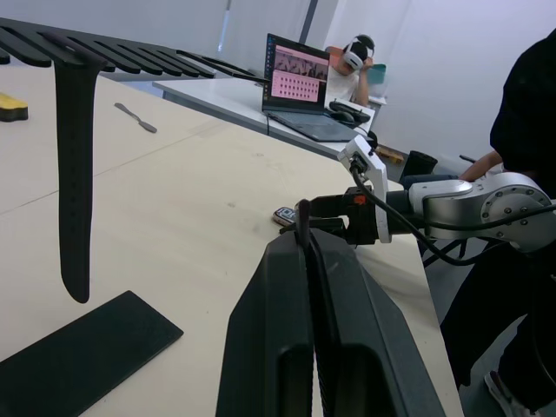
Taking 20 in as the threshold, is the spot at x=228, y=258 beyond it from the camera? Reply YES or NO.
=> NO
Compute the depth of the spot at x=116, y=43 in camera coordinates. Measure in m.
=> 0.123
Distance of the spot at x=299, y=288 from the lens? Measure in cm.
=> 6.6
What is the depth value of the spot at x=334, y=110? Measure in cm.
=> 126.0
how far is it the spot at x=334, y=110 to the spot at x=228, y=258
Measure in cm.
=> 105.5
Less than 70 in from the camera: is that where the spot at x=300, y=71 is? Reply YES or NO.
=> YES
